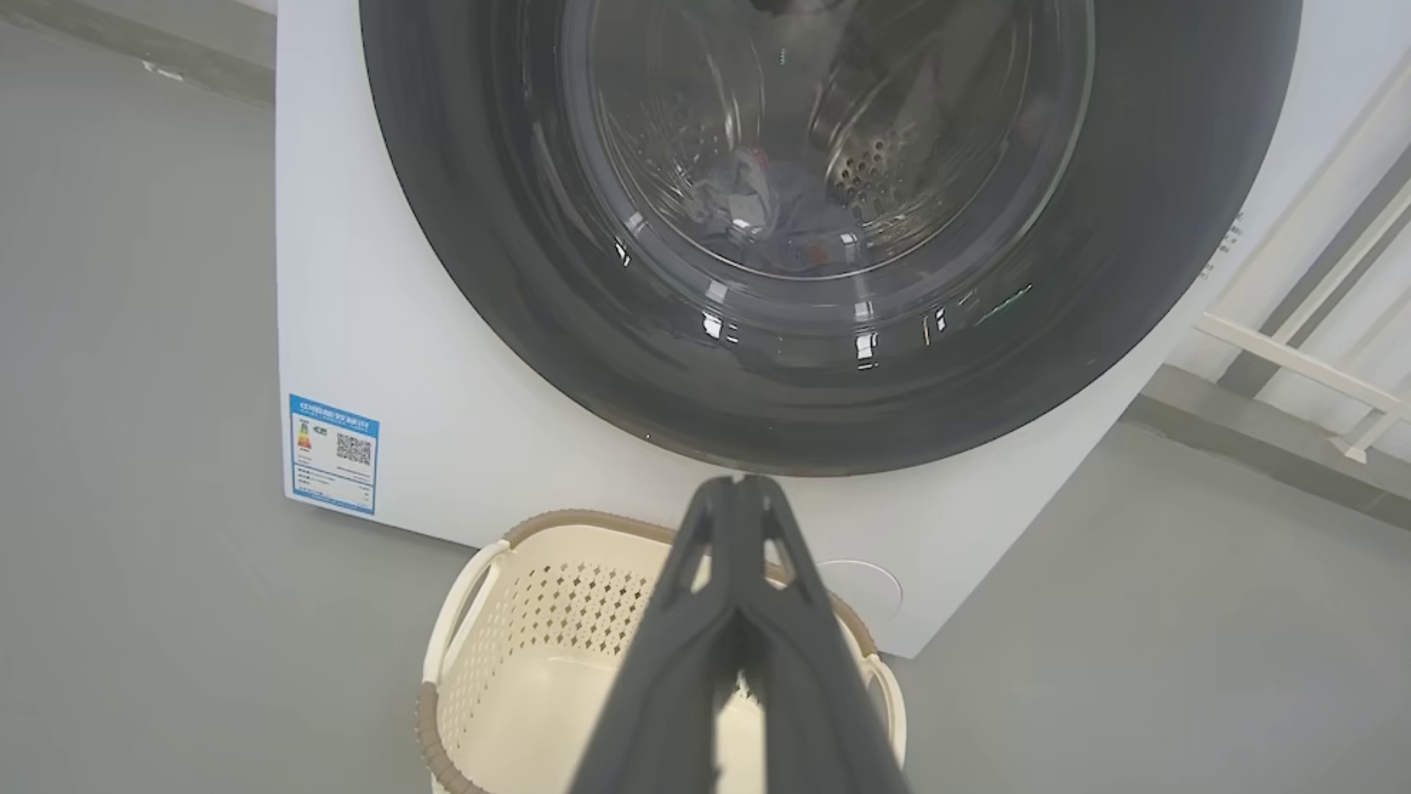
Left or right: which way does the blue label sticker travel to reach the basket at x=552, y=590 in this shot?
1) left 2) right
2)
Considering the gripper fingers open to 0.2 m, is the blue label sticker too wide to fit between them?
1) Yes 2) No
2)
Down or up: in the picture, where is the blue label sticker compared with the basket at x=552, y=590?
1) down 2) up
2)
